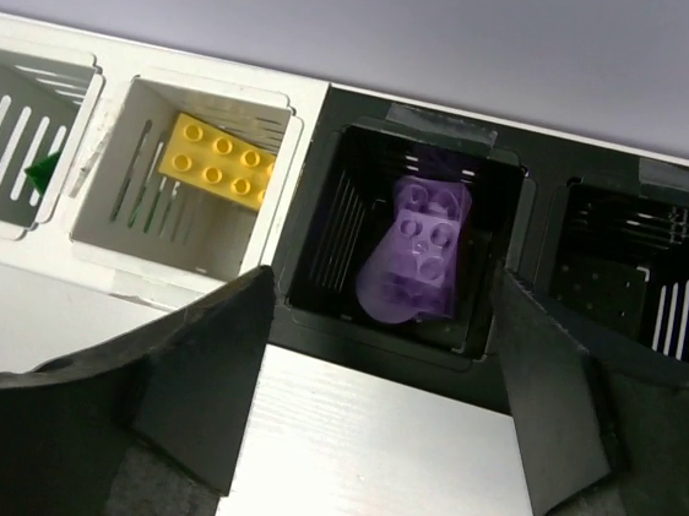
The along-axis distance from the fingertips to the white bin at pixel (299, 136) works out to 7.0 centimetres.
Taken left-right from the claw, the yellow lego at pixel (218, 159) is located 8.8 centimetres to the left.
In the gripper's forward direction, the gap from the tips to the purple lego at pixel (419, 249) measures 5.0 centimetres.
